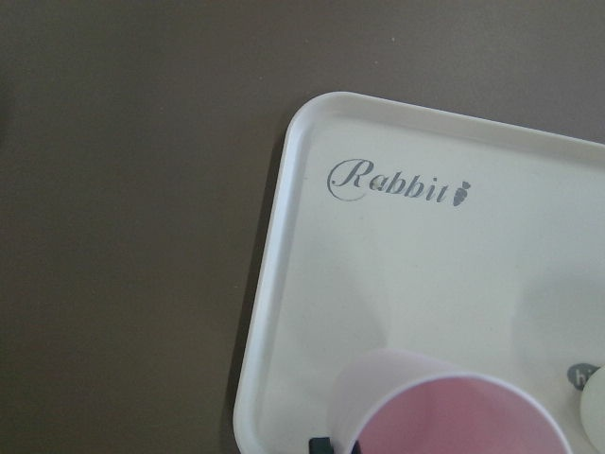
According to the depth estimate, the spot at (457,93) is 28.1 centimeters from the camera.
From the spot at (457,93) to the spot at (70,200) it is 24.4 centimeters.
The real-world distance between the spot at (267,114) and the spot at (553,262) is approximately 19.7 centimeters.
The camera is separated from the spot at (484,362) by 25.5 centimeters.
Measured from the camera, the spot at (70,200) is 25.2 centimeters away.
